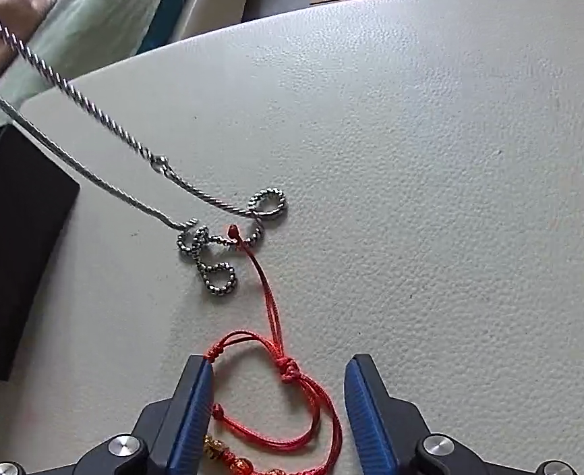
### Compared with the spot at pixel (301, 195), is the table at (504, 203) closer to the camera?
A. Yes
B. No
A.

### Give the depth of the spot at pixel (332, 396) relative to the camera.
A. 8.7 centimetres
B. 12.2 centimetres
B.

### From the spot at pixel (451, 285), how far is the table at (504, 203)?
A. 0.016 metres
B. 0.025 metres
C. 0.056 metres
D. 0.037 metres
D.

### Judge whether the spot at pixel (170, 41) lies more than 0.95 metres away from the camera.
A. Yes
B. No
B.

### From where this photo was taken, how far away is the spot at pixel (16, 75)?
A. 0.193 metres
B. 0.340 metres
B.

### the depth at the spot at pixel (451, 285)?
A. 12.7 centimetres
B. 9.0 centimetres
A.

